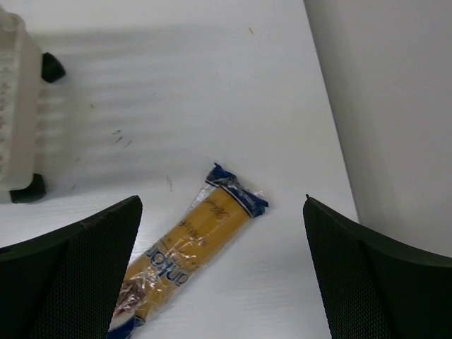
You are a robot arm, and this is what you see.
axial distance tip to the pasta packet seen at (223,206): 8.2 centimeters
